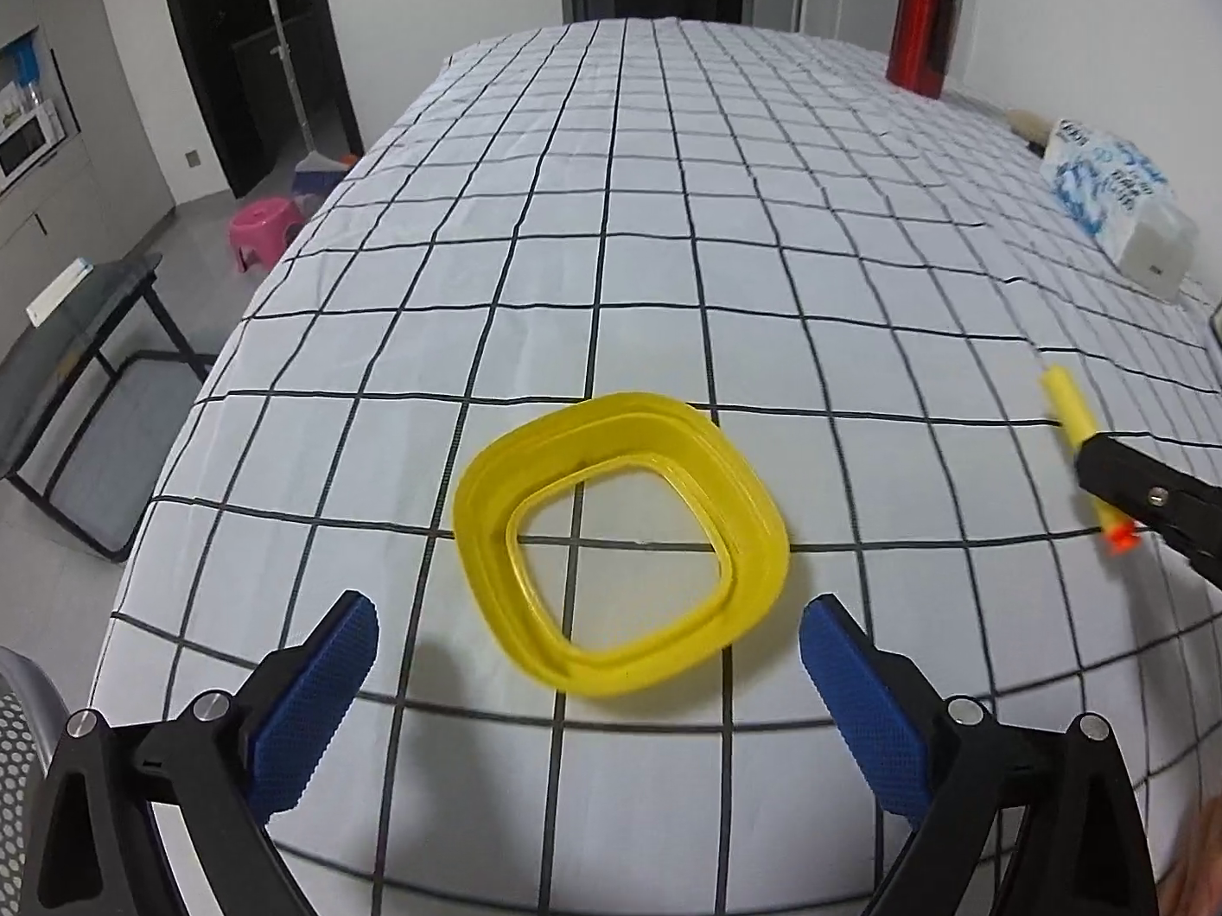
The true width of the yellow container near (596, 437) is 0.072 m.
